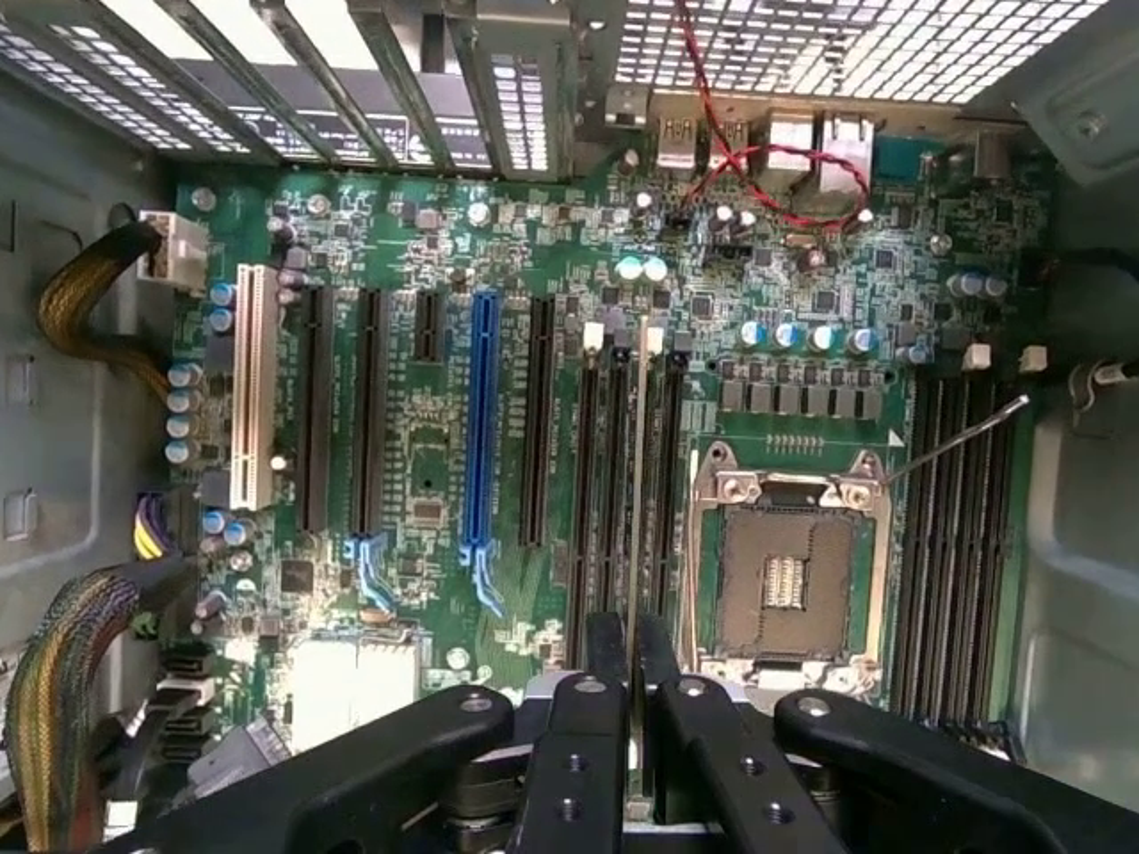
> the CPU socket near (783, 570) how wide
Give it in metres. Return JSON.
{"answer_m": 0.047}
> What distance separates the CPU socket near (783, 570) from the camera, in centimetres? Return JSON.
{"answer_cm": 25.9}
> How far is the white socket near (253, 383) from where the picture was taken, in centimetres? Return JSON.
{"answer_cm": 23.7}
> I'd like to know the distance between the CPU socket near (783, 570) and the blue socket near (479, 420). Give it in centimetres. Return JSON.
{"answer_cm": 12.5}
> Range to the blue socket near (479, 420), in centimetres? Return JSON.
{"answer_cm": 24.6}
